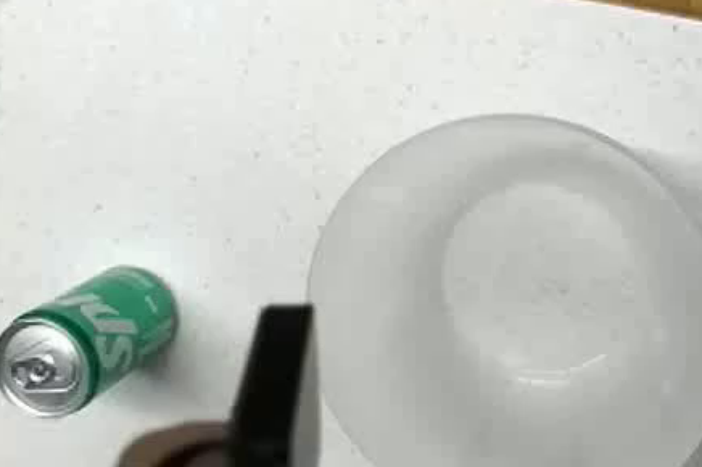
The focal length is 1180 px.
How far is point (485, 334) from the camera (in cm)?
64.1
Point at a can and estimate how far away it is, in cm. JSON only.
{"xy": [76, 340], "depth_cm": 60.0}
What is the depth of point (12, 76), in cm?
67.9
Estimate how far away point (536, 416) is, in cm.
63.1
